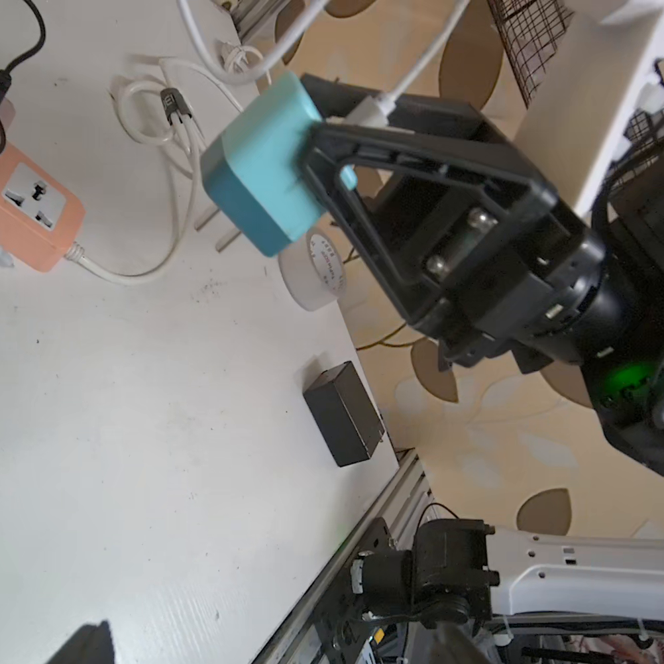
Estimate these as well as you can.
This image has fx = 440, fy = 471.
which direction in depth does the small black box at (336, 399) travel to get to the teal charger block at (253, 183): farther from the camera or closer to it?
Closer

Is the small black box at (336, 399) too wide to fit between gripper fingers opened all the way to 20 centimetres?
No

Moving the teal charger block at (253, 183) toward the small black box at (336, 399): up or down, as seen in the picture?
Down

